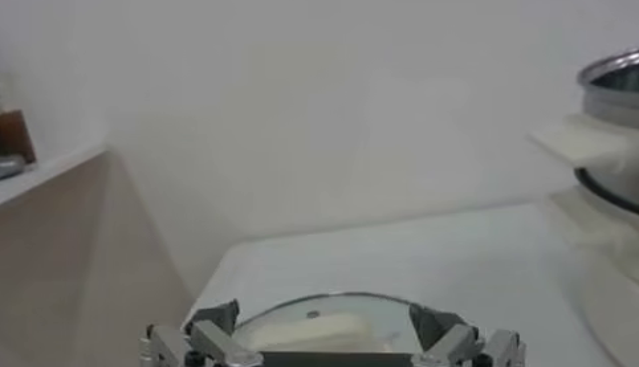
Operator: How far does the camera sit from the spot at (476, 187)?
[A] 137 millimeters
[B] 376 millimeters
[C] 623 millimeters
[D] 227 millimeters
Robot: C
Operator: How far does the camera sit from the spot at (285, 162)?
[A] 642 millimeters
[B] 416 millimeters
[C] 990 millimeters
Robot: A
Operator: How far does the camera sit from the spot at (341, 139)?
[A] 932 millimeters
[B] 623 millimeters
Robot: B
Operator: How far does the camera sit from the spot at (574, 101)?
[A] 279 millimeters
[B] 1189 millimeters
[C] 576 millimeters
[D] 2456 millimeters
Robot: C
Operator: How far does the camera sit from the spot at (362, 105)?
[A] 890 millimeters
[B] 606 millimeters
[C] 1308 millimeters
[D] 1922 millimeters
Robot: B
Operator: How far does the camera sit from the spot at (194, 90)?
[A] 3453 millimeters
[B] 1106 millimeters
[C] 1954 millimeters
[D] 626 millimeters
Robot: D
